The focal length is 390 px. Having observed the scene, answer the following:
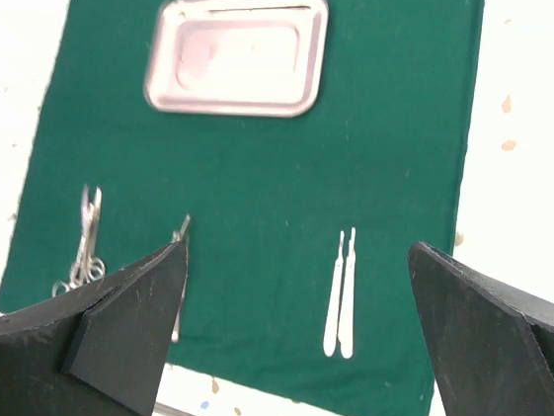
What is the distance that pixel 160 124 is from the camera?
540 millimetres

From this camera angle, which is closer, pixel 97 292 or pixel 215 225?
pixel 97 292

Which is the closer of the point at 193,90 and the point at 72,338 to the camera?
the point at 72,338

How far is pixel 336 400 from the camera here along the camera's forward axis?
0.416 m

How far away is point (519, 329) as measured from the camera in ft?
0.238

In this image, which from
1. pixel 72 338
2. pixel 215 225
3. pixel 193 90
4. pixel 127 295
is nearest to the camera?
pixel 72 338

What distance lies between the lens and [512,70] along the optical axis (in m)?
0.407

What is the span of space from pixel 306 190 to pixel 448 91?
7.74 inches

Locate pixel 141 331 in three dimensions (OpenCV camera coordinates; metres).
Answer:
(-0.038, 0.035, 0.112)

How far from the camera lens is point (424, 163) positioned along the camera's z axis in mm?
423

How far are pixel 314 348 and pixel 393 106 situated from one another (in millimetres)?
290

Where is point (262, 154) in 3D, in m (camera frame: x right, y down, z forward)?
(-0.018, -0.066, 0.486)

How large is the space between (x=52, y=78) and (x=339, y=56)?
44.7 centimetres

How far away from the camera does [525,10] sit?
1.344 feet

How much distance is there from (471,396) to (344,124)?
0.394 metres

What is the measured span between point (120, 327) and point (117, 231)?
47.3cm

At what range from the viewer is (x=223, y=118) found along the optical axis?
51.1cm

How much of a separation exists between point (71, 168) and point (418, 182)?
0.482 m

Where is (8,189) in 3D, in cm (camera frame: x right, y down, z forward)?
(-41.1, -2.9, 61.4)

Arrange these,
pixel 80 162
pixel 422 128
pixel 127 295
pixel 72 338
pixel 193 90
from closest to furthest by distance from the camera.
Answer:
pixel 72 338
pixel 127 295
pixel 422 128
pixel 193 90
pixel 80 162

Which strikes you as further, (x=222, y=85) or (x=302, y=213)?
(x=222, y=85)

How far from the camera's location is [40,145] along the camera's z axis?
60.4cm

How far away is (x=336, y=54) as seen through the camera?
1.555 ft
